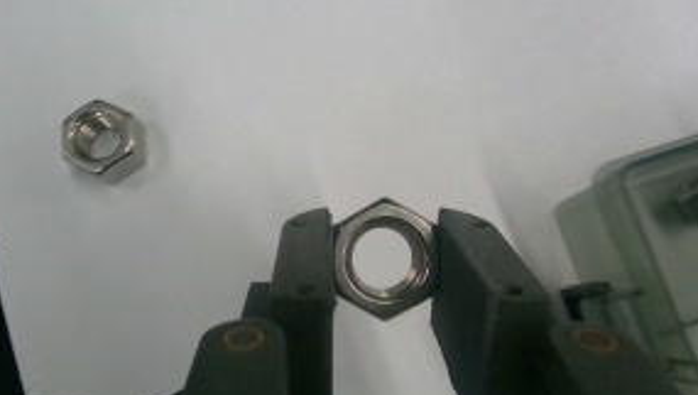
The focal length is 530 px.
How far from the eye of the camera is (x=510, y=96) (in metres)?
0.175

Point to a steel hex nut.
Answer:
[383,258]

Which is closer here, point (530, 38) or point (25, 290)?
point (25, 290)

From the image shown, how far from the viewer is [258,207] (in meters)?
0.163

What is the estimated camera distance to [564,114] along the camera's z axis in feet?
0.571

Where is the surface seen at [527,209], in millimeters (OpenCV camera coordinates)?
(55, 4, 166)

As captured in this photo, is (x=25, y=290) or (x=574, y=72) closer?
(x=25, y=290)

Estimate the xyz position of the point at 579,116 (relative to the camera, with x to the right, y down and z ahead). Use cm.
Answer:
(7.4, -2.6, 17.4)

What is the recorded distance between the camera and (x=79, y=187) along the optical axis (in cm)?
16.1

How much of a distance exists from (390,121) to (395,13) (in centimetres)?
3.7

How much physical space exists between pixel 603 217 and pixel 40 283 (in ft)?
0.516

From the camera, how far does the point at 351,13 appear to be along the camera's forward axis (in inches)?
7.03

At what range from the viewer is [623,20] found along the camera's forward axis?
0.599 ft

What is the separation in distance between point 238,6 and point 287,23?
17 mm

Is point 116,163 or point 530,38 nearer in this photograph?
point 116,163

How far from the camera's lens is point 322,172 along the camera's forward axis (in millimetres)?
166

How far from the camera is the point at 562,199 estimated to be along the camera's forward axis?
168mm

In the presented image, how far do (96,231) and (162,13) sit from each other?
2.90 inches
